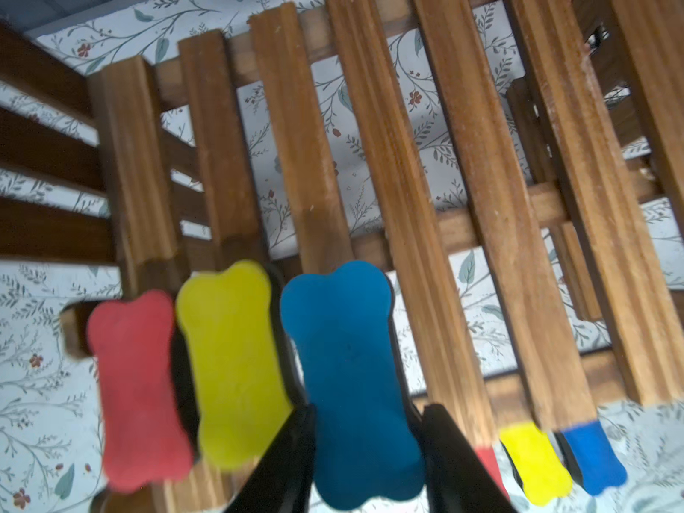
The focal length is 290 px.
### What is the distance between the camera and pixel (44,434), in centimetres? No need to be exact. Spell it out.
thirty-two centimetres

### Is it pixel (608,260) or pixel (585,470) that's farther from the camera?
pixel (585,470)

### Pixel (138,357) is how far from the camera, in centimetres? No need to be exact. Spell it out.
twelve centimetres

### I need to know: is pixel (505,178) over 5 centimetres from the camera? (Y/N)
Y

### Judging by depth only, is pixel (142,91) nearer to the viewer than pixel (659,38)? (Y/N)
N

